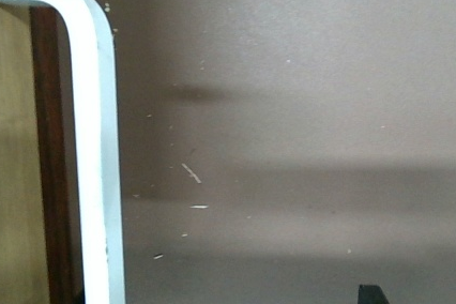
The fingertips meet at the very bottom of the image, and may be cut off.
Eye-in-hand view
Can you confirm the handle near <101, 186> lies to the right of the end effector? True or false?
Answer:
false
